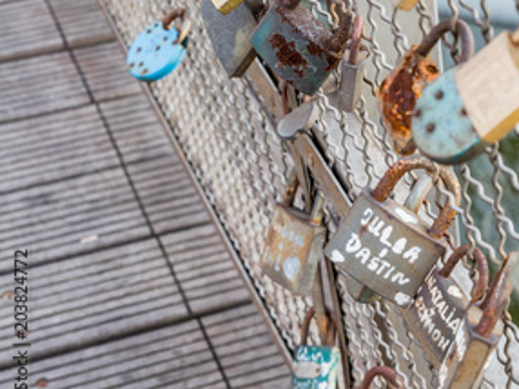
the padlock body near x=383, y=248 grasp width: 4.8 centimeters
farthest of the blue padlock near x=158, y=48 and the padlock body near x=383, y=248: the blue padlock
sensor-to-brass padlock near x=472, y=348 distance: 86.1 centimeters
